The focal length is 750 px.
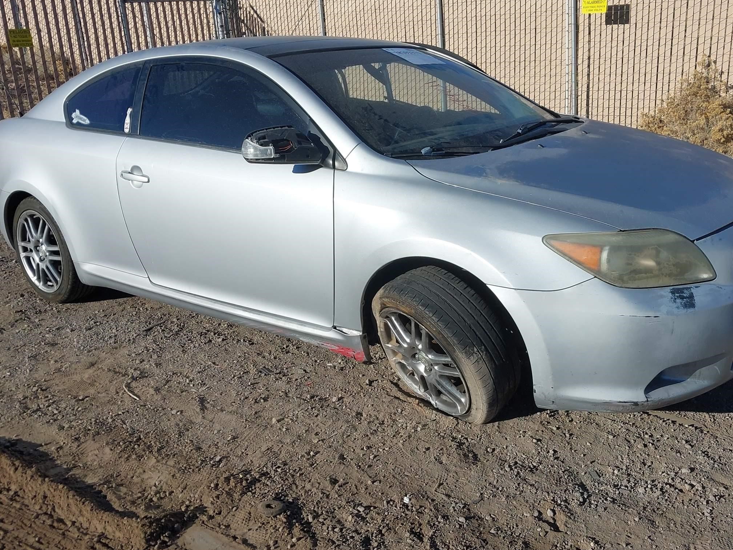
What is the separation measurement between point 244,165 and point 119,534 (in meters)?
1.82

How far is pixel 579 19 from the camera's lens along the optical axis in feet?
39.0

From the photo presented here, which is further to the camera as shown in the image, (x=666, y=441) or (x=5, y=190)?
(x=5, y=190)

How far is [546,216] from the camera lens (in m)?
2.95

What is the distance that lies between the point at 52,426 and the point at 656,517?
8.91 ft

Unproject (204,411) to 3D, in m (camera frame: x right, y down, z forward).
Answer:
(-0.79, 0.66, 3.68)

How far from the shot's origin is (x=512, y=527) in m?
2.69

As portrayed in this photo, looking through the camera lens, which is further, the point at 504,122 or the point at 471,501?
the point at 504,122

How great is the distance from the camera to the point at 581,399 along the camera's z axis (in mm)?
3005

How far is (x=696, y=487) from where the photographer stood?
2.83m

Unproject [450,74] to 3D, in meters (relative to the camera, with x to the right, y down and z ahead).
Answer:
(0.51, -1.20, 4.44)

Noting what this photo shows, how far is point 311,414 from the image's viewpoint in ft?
11.7

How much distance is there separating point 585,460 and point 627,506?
0.33m

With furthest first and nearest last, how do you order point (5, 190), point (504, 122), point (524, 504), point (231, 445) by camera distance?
point (5, 190) → point (504, 122) → point (231, 445) → point (524, 504)

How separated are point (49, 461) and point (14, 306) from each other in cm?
228

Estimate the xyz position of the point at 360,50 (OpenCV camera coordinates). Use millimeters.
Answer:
(-33, -1298, 4297)

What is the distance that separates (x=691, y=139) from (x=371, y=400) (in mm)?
8086

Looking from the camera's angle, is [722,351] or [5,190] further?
[5,190]

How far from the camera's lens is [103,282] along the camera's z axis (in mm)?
4719

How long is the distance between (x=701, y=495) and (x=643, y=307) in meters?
0.74

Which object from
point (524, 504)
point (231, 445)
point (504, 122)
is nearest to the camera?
point (524, 504)

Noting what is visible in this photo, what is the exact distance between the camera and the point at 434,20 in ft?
43.7

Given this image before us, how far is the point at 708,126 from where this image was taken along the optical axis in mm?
9968
